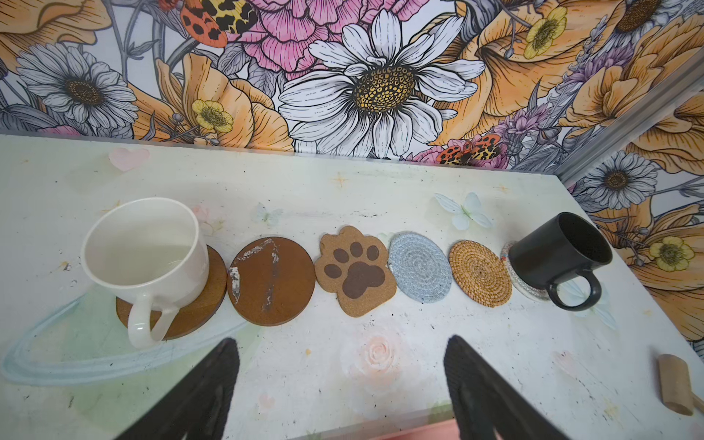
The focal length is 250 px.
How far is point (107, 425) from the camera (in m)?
0.223
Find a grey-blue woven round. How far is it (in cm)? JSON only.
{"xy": [419, 264], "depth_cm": 38.5}
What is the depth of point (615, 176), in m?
0.576
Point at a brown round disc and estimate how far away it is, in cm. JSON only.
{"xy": [272, 271], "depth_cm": 32.3}
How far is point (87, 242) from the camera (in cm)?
19.8
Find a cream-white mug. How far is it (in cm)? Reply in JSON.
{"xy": [125, 268], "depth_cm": 23.5}
